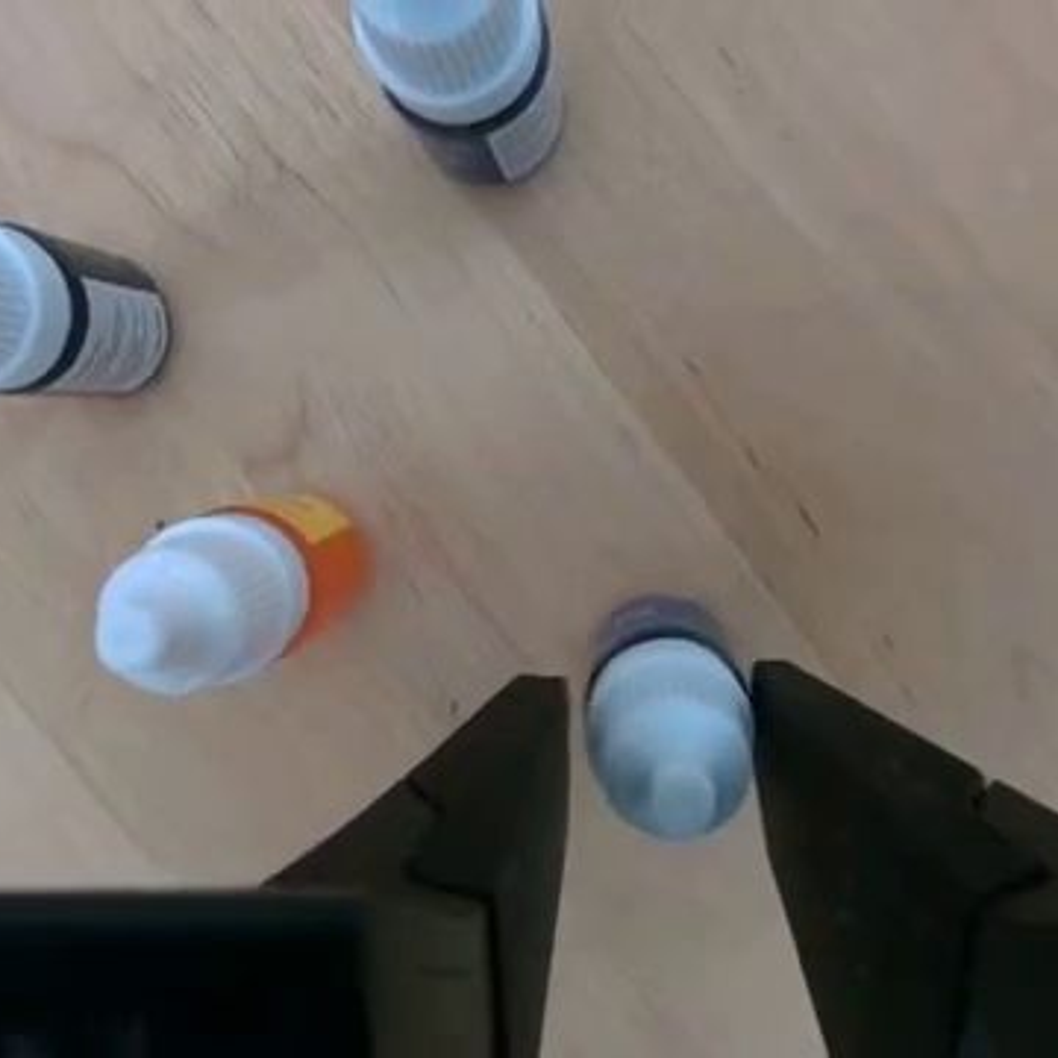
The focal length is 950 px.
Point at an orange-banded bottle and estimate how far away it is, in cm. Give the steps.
Pixel: (248, 574)
Edge pixels: (207, 516), (254, 674)
Span in the image = sqrt((254 - 207)^2 + (674 - 516)^2) = 165 px
True span: about 1.7 cm
Distance = focal length * true span / span in the image = 950 * 1.7 / 165 = 9.8 cm
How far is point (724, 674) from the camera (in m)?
0.10
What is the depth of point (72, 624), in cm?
12.9
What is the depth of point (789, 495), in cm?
12.2
